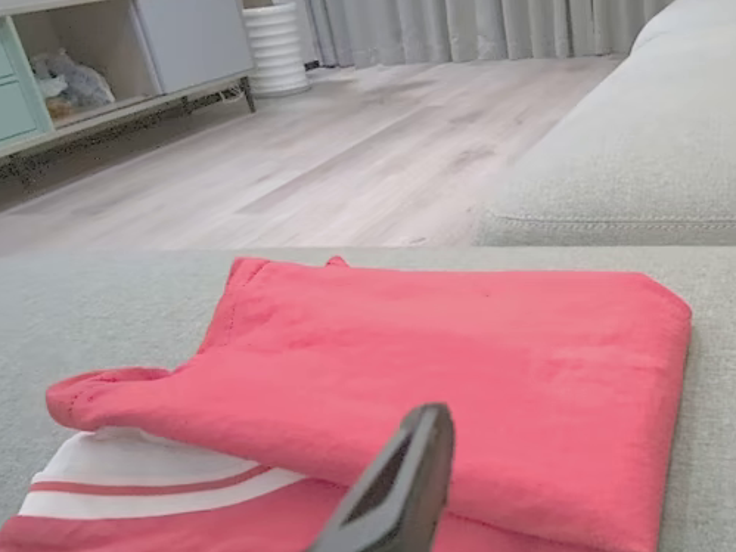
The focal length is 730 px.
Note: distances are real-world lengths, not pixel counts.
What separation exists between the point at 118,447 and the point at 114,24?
8.906 feet

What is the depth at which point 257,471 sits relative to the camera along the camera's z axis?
0.261 m

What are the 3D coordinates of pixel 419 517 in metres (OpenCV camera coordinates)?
(0.006, 0.030, 0.090)

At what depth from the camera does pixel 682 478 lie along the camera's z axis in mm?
217

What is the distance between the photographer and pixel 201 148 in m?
2.732

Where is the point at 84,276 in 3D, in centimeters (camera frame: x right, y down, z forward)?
(-18.1, 0.4, 55.9)

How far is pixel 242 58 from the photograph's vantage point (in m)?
3.150

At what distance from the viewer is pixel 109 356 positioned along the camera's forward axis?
16.06 inches

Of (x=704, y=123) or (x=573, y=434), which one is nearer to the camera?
(x=573, y=434)

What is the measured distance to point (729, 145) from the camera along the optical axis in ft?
2.041

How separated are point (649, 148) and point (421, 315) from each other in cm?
46.1

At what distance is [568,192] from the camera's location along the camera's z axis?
635mm

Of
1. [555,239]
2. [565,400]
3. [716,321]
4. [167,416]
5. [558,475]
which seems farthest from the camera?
[555,239]

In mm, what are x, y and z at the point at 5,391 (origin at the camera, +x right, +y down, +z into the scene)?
(-165, 57, 397)

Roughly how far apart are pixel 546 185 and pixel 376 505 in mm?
603

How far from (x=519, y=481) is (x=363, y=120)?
8.754 ft

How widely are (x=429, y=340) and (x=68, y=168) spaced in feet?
8.781

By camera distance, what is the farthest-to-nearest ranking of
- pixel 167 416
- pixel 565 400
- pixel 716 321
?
pixel 716 321, pixel 167 416, pixel 565 400

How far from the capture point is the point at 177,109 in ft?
11.158

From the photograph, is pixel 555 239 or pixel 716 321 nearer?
pixel 716 321

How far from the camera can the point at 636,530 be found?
0.583 ft

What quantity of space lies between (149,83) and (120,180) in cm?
47.7

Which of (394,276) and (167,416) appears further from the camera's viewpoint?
(394,276)
